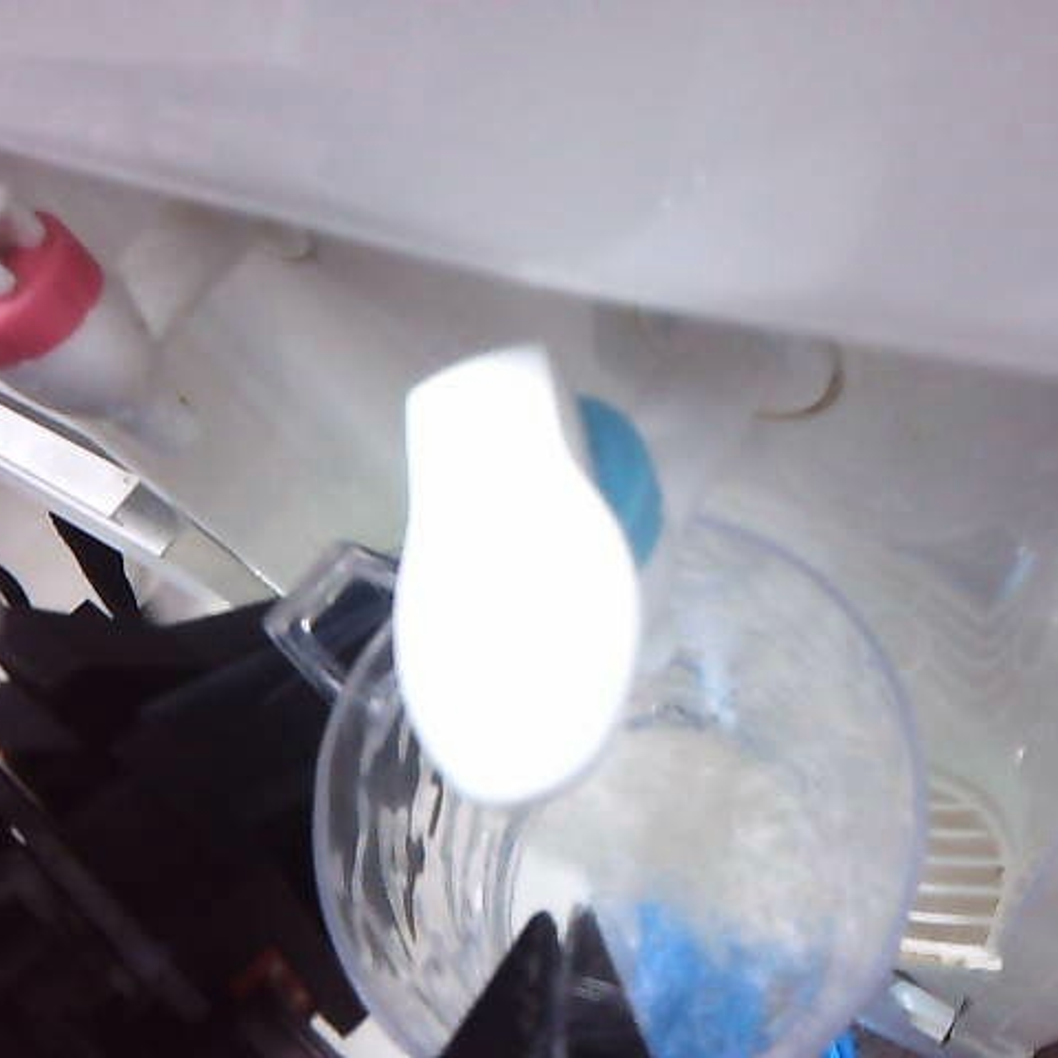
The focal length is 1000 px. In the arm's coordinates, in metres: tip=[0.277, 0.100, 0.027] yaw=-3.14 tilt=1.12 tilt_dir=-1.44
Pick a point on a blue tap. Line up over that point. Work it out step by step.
Blue tap: at (631, 472)
Where the gripper would land: (553, 915)
Error right in the picture ≈ 0.008 m
Error up in the picture ≈ 0.045 m
Picture right, in the arm's axes = (cos(yaw), sin(yaw)) = (cos(-3.14), sin(-3.14)) = (-1.000, -0.002)
Picture up, in the arm's axes = (-sin(yaw), cos(yaw)) = (0.002, -1.000)
Move = error right * picture right + error up * picture up = 0.008 * (-1.000, -0.002) + 0.045 * (0.002, -1.000) = (-0.008, -0.045) m
Target = tip + move = (0.277, 0.100) + (-0.008, -0.045) = (0.269, 0.055) m
Length of the move = sqrt((-0.008)^2 + (-0.045)^2) = 0.046 m
Lined up before the move (within 0.02 m)? 0.046 >= 0.02, so no
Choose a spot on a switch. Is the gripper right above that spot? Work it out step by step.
Switch: at (514, 578)
Where the gripper would land: (553, 915)
Error right in the picture ≈ 0.006 m, ignoring height (the point only appears left of the landing spot because of the viewpoint)
Error up in the picture ≈ 0.020 m
Picture right, in the arm's axes = (cos(yaw), sin(yaw)) = (cos(-3.14), sin(-3.14)) = (-1.000, -0.002)
Picture up, in the arm's axes = (-sin(yaw), cos(yaw)) = (0.002, -1.000)
Move = error right * picture right + error up * picture up = 0.006 * (-1.000, -0.002) + 0.020 * (0.002, -1.000) = (-0.006, -0.020) m
Target = tip + move = (0.277, 0.100) + (-0.006, -0.020) = (0.271, 0.080) m
Length of the move = sqrt((-0.006)^2 + (-0.020)^2) = 0.021 m
Lined up (within 0.02 m)? 0.021 >= 0.02, so no
